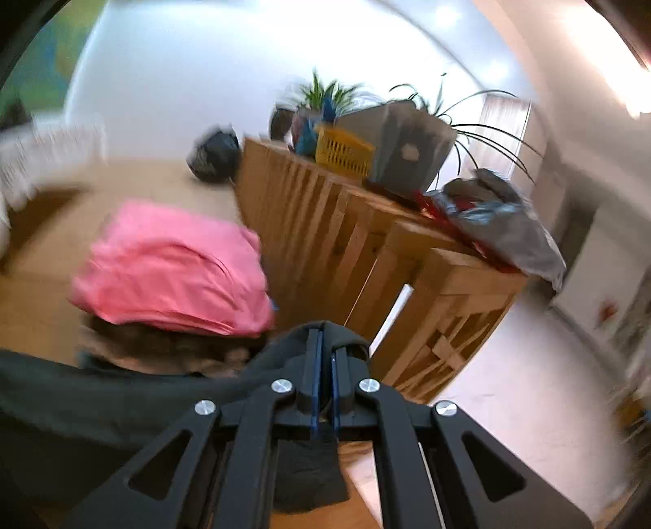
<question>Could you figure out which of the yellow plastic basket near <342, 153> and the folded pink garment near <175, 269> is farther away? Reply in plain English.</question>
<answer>Probably the yellow plastic basket.</answer>
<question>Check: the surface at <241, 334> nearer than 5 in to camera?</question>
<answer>no</answer>
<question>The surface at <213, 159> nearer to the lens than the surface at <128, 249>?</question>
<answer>no</answer>
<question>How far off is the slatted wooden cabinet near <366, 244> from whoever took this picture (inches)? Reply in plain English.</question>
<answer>10.1 in.</answer>
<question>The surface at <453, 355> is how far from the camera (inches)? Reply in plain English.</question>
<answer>It's about 11.3 in away.</answer>
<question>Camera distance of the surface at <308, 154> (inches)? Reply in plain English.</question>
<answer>Roughly 20.8 in.</answer>
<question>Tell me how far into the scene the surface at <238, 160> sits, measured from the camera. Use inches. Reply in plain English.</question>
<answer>About 43.4 in from the camera.</answer>
